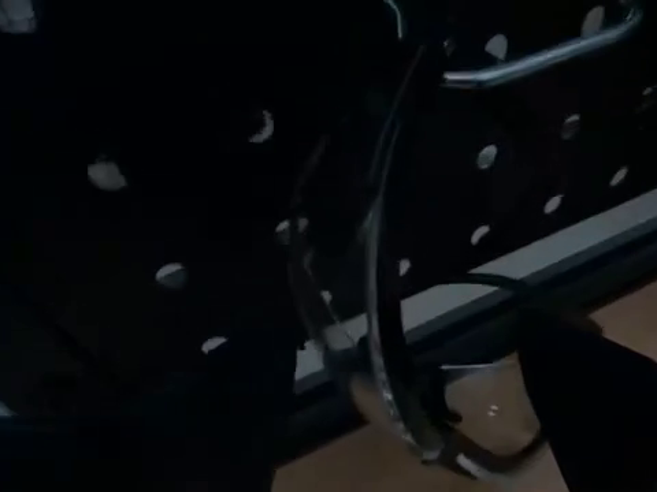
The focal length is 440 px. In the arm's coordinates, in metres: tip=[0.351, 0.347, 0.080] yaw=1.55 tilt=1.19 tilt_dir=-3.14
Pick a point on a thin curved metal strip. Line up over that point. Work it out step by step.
Thin curved metal strip: at (615, 34)
Where the gripper would land: (406, 458)
Gap right in the image ~ 0.063 m
Gap up in the image ~ 0.061 m
Image right, in the arm's axes = (cos(yaw), sin(yaw)) = (cos(1.55), sin(1.55)) = (0.021, 1.000)
Image up, in the arm's axes = (-sin(yaw), cos(yaw)) = (-1.000, 0.021)
Move = gap right * image right + gap up * image up = 0.063 * (0.021, 1.000) + 0.061 * (-1.000, 0.021) = (-0.060, 0.064) m
New position = tip + move = (0.351, 0.347) + (-0.060, 0.064) = (0.291, 0.411) m
Length of the move = sqrt((-0.060)**2 + 0.064**2) = 0.088 m
Lined up already (within 0.02 m)? 0.088 >= 0.02, so no
